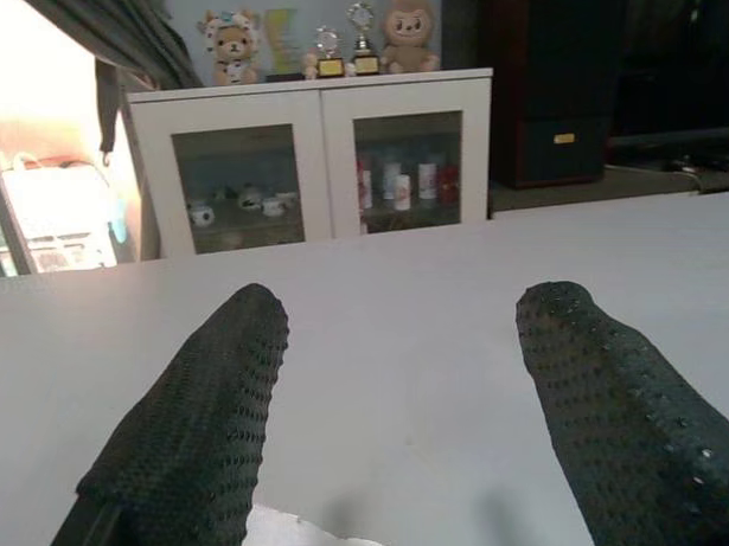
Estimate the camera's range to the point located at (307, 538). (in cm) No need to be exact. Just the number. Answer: 16
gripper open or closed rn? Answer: Open, fingers wide apart.
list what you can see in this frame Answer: A white tabletop, a white cabinet with glass doors, plush toys, small trophies, cups and pots behind the glass, a dark curtain, a dark speaker-like box and two dark gripper fingers.
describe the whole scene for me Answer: Two dark, bumpy gripper fingers reach over a mostly bare white surface, with a bit of something white at the bottom edge between them. Behind it is a white cabinet with glass doors, topped with plush toys and trophies. A bright area and a dark curtain are on the left, and a tall dark box stands on the right.
